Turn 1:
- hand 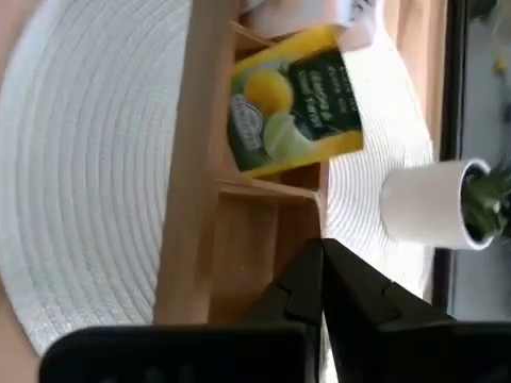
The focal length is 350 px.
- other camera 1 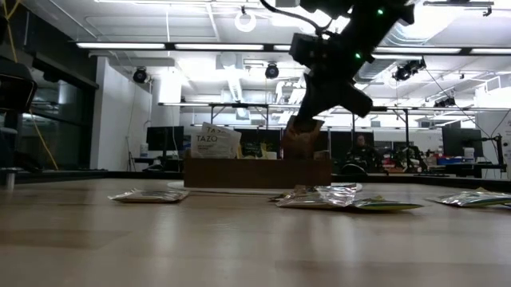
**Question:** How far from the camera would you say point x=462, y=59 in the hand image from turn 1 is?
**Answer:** 39 cm or so.

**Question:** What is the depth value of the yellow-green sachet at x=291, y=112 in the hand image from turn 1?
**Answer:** 19 cm from the camera.

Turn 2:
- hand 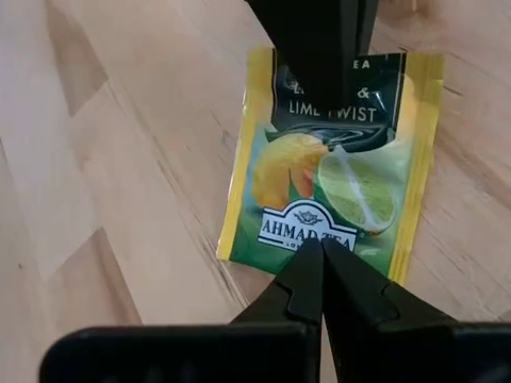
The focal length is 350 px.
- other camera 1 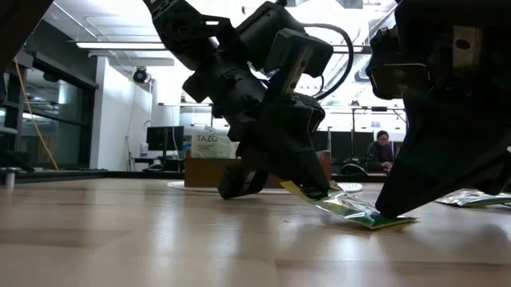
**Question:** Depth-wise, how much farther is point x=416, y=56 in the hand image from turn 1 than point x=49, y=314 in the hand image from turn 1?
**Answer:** I'd say 19 cm.

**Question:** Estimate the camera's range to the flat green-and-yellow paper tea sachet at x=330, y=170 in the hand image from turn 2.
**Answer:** It's about 10 cm away.

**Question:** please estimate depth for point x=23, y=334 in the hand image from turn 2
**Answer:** Close to 16 cm.

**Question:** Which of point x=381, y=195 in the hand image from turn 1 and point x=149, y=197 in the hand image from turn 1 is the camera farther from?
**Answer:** Point x=381, y=195 in the hand image from turn 1 is deeper.

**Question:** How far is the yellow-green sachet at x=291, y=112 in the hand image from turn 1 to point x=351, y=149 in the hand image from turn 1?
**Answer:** About 4 cm.

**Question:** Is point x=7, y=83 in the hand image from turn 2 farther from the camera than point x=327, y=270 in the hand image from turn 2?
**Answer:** yep

